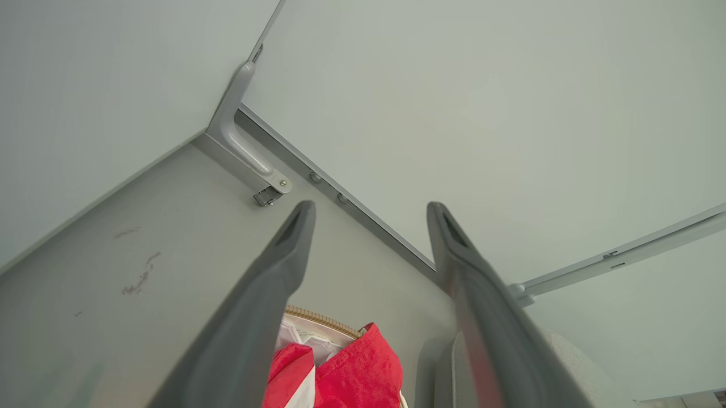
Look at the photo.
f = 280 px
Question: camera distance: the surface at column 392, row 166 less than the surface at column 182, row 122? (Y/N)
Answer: N

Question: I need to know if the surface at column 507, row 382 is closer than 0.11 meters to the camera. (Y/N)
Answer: Y

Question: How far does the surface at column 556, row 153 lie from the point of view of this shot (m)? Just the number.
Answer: 0.577

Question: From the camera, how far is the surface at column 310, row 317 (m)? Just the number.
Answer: 0.420

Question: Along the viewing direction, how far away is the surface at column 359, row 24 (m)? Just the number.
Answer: 0.502

